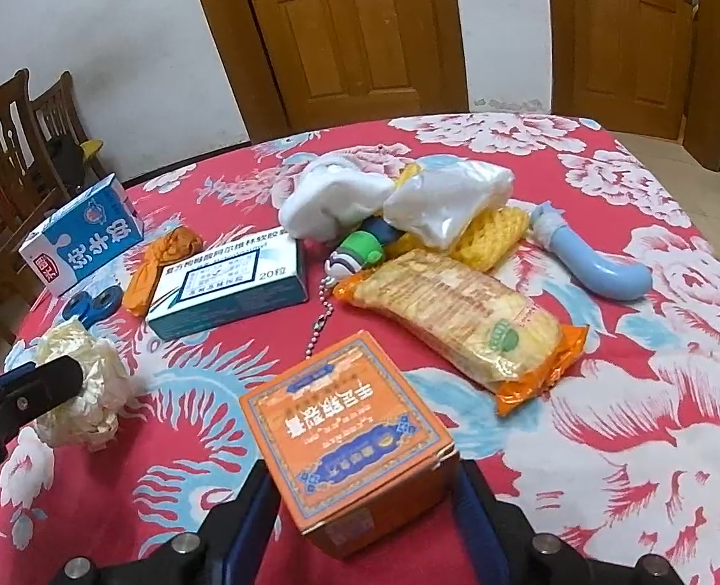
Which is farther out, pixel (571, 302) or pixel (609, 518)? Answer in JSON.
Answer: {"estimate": "pixel (571, 302)"}
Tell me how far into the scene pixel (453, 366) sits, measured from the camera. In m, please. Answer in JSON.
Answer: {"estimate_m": 0.15}
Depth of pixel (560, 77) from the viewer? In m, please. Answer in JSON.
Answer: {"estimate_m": 1.30}
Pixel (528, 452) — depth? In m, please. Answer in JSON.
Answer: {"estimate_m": 0.12}
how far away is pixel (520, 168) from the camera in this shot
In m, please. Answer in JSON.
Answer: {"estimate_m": 0.27}
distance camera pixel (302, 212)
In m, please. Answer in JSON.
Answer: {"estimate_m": 0.19}
